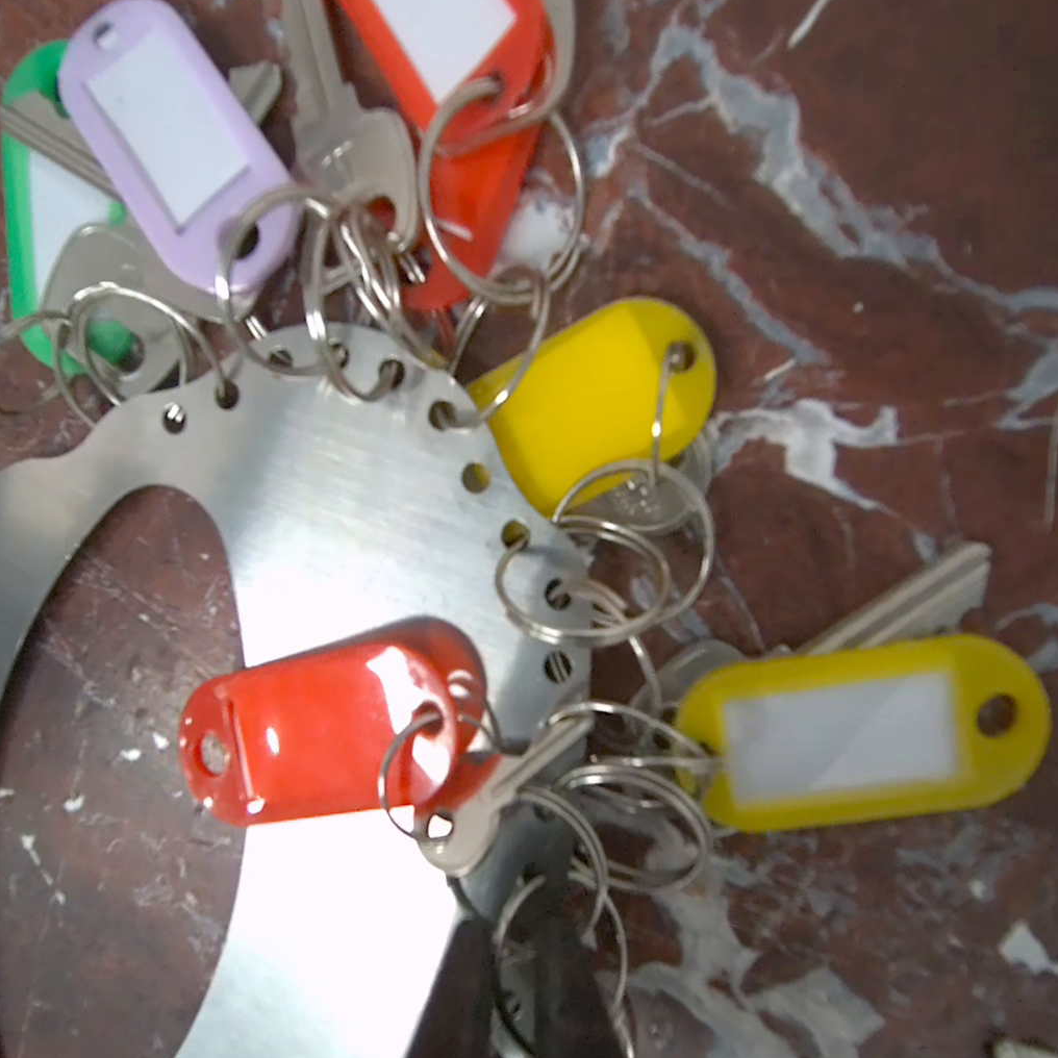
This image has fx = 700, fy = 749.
**To crop this photo so the silver metal key at pixel (x=457, y=851) is cut out but the lilac plastic key tag at pixel (x=166, y=126) stays in, which side should be trimmed: left or right?**
right

**If I'm facing the camera, should I look to my left or right of the silver metal key at pixel (x=457, y=851) to find the yellow oval plastic key tag at pixel (x=895, y=730)?**
left

**After trading the spots of the yellow oval plastic key tag at pixel (x=895, y=730) and the lilac plastic key tag at pixel (x=166, y=126), which way would the yellow oval plastic key tag at pixel (x=895, y=730) have moved in the picture, right or left?**
left

